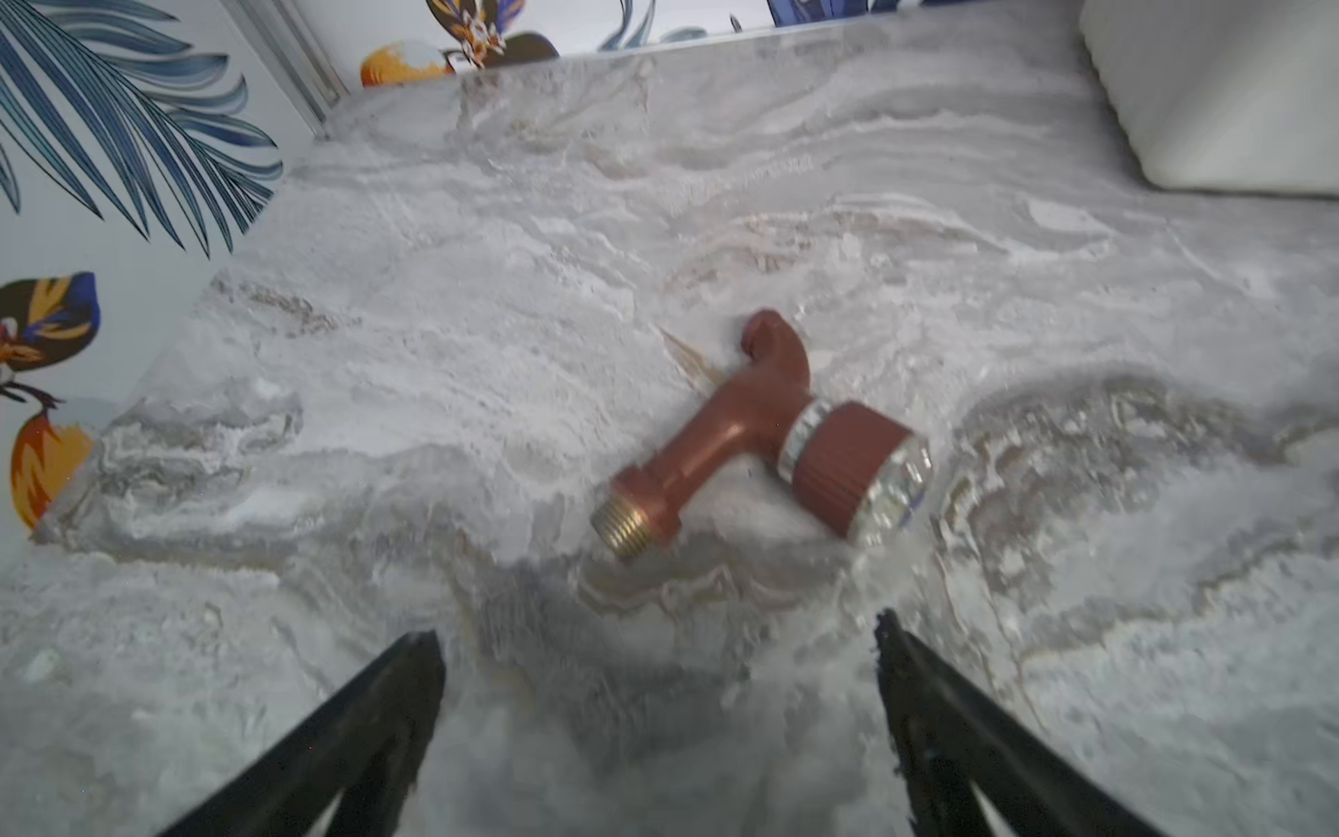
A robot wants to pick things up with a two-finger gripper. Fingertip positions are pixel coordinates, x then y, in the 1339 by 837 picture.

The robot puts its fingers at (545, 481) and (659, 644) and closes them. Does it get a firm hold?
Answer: No

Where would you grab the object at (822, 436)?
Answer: [[682, 414], [913, 567]]

